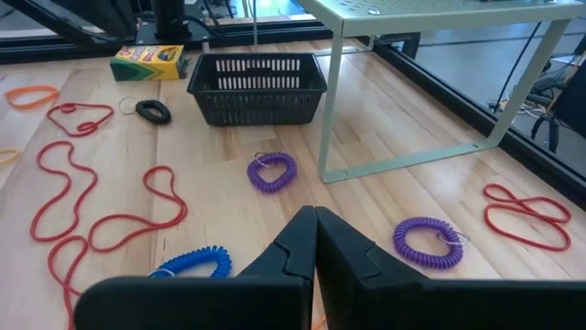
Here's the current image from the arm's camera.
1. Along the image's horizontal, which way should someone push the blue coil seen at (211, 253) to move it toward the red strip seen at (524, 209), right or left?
right
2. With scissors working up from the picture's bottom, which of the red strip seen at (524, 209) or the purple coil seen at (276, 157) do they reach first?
the red strip
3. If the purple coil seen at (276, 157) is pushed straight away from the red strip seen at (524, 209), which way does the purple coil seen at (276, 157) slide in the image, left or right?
left
